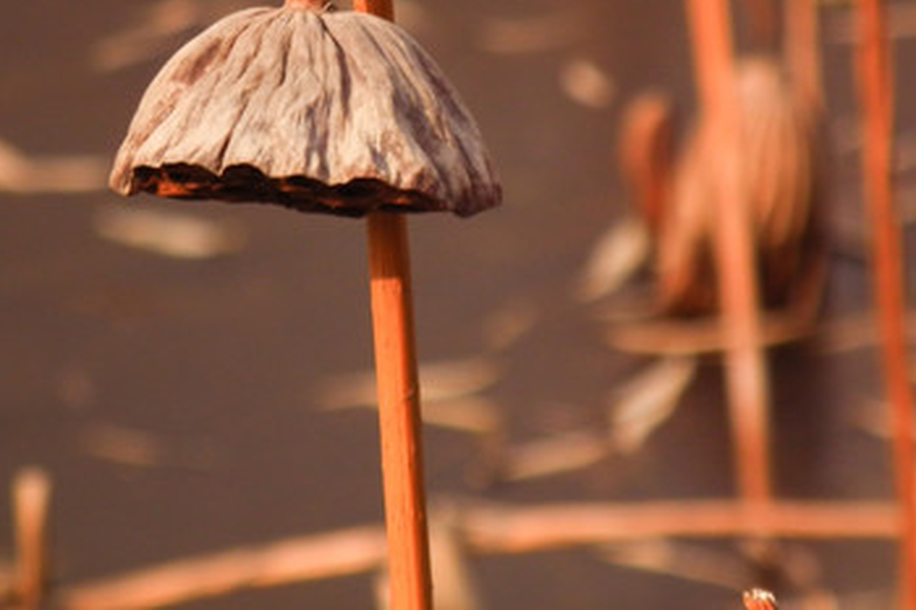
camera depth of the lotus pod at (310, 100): 23 inches.
